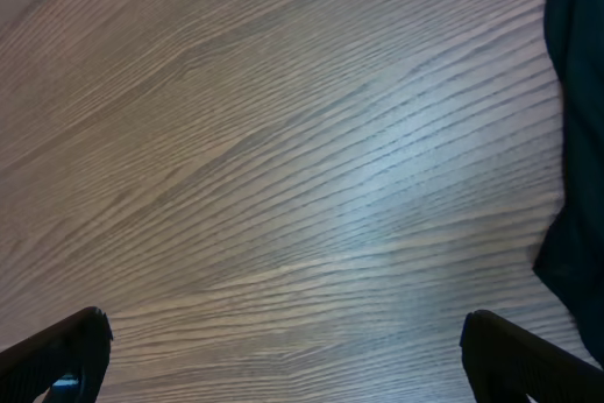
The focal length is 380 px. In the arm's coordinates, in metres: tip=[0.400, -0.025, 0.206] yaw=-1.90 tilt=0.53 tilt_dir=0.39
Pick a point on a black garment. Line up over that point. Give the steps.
Black garment: at (597, 267)
Spot straight below the gripper: (385, 227)
Gap right in the image ≈ 0.131 m
Gap up in the image ≈ -0.015 m
Image right, in the arm's axes = (cos(yaw), sin(yaw)) = (cos(-1.90), sin(-1.90)) = (-0.323, -0.946)
Image up, in the arm's axes = (-sin(yaw), cos(yaw)) = (0.946, -0.323)
Move = gap right × image right + gap up × image up = 0.131 × (-0.323, -0.946) + (-0.015) × (0.946, -0.323) = (-0.057, -0.119) m
Goal = tip + move = (0.400, -0.025) + (-0.057, -0.119) = (0.343, -0.144) m
Length of the move = √((-0.057)² + (-0.119)²) = 0.132 m
Lined up already (within 0.02 m)? 0.132 ≥ 0.02, so no
